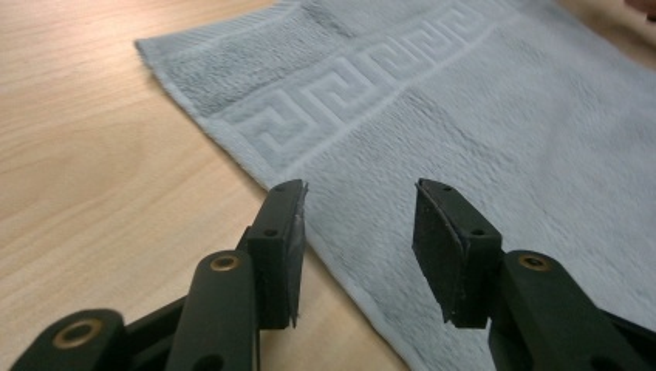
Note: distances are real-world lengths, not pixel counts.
| dist the point at [420, 90] to the point at [197, 98] | 0.13m |
| the point at [475, 291] distance to camera | 0.07m |
| the towel at pixel [480, 116] distance to camera | 0.21m |
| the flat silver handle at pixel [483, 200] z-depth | no flat silver handle visible |
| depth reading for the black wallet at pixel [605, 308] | not visible |
